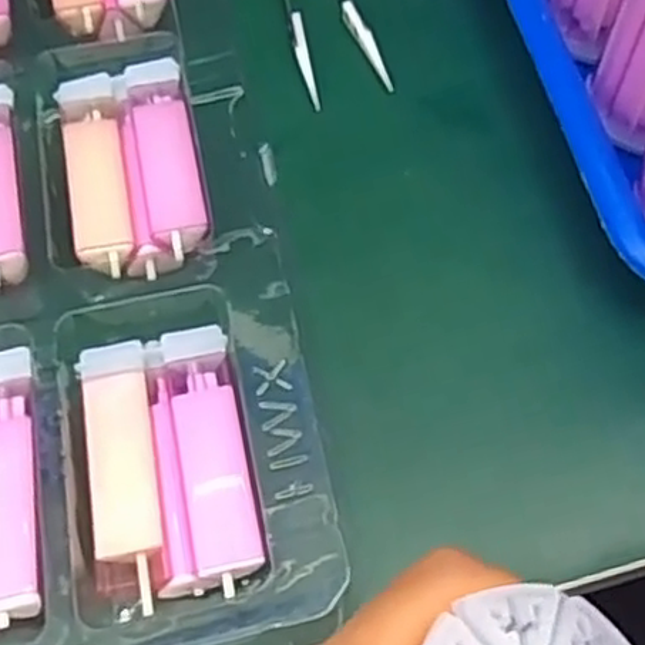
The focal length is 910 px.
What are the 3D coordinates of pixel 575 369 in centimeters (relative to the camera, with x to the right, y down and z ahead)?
(7.3, 1.4, 25.7)

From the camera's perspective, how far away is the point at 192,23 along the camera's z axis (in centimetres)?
31.7

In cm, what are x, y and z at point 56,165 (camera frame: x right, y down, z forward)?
(-8.2, -4.8, 28.4)

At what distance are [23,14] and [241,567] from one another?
20.0 centimetres

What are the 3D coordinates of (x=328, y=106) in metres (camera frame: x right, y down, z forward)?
(0.002, -0.074, 0.308)

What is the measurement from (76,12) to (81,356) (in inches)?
5.37

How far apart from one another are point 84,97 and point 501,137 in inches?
5.37

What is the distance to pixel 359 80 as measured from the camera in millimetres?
312

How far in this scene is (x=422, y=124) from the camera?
0.997ft

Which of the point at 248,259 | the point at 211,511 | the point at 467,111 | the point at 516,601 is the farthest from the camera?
the point at 467,111

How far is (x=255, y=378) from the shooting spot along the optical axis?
0.236 metres

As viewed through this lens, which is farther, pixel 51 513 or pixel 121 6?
pixel 121 6

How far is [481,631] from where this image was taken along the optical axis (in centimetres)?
15.1

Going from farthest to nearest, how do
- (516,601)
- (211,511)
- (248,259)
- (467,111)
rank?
(467,111) → (248,259) → (211,511) → (516,601)

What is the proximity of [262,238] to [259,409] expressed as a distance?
0.054 m

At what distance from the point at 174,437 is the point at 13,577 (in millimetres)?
50

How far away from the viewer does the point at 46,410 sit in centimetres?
24.3

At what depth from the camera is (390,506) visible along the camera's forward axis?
9.46 inches

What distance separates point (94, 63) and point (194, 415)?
13.9 centimetres

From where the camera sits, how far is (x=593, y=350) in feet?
0.849

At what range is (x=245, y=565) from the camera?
0.745ft

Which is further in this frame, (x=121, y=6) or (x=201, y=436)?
(x=121, y=6)

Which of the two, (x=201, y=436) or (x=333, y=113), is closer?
(x=201, y=436)
